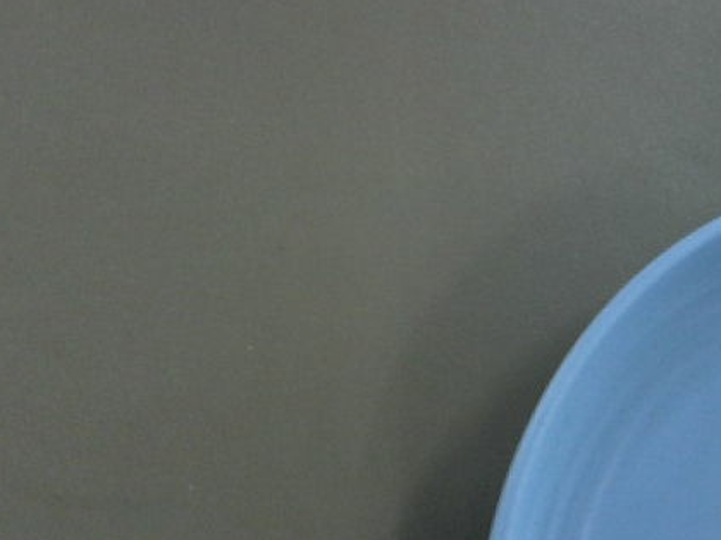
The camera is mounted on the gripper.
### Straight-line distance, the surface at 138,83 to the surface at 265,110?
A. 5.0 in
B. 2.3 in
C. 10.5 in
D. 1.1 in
D.

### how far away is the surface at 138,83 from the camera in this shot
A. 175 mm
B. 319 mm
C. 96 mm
A.

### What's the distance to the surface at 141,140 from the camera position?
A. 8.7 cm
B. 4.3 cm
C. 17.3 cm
C.

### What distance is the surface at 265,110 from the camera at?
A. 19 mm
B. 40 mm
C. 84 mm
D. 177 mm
D.

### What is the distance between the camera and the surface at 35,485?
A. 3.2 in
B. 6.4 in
B.

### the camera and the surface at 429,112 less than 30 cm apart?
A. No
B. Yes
B.

